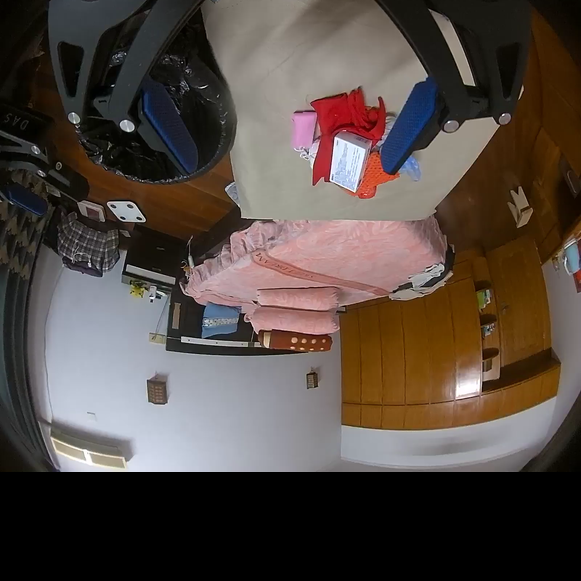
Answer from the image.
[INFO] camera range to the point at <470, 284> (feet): 7
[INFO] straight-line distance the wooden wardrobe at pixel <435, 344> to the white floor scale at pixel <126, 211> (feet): 12
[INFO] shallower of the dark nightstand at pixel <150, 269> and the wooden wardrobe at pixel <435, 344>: dark nightstand
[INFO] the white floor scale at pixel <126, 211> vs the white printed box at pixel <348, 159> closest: white printed box
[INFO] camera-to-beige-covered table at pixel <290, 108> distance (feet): 1
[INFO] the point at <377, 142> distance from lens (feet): 1
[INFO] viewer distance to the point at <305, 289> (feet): 5
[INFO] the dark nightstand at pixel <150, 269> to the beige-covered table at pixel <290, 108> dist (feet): 6
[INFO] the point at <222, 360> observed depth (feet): 7
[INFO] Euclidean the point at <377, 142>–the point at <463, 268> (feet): 10
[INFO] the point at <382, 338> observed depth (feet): 10
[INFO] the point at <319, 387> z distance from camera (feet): 9
